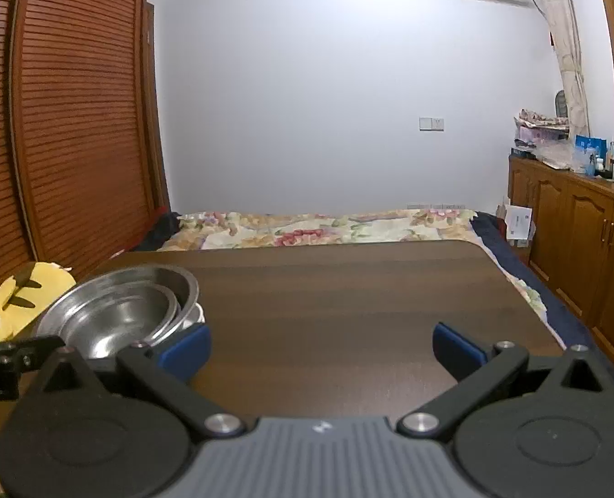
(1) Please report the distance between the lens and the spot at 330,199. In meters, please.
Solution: It's roughly 2.336 m from the lens.
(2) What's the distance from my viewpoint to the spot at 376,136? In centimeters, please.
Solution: Approximately 214.1 cm.
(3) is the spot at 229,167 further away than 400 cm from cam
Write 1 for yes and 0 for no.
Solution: 0
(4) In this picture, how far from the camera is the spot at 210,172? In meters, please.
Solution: Its depth is about 2.390 m.
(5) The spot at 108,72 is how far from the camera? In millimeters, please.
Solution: I'd estimate 1044 mm.
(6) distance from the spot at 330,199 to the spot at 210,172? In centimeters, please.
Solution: That's roughly 91.0 cm.
